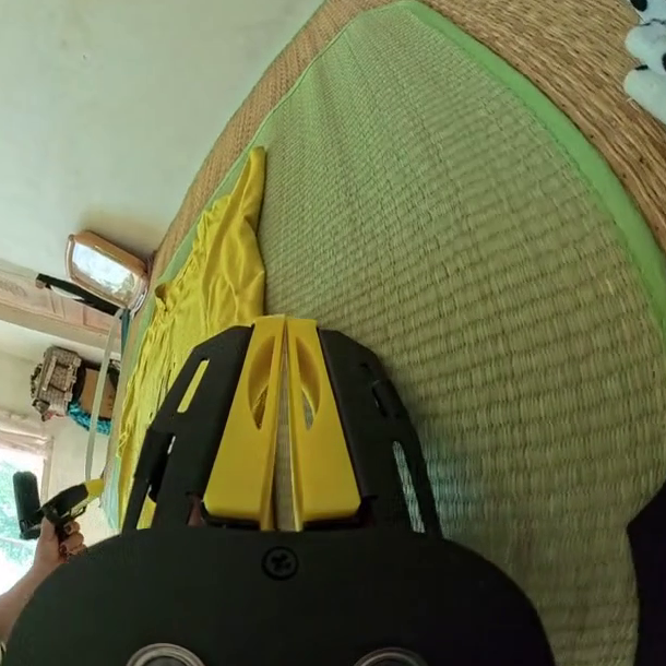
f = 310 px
<question>How far from the camera would you say point (x=13, y=273) is?</question>
<answer>Approximately 0.903 m.</answer>
<question>Can you estimate how far point (x=248, y=245) is from point (x=13, y=273)?</question>
<answer>Approximately 1.554 m.</answer>
<question>Give me the difference in range between point (x=349, y=234) and point (x=550, y=354), the first being farther.</question>
<answer>Approximately 0.088 m.</answer>
<question>camera to point (x=514, y=480) distance pls</question>
<answer>Approximately 0.080 m.</answer>
<question>How far from the camera would you say point (x=248, y=245) is?</question>
<answer>Approximately 0.256 m.</answer>
<question>Looking at this photo, what's the depth of point (x=224, y=154)?</question>
<answer>Approximately 0.504 m.</answer>
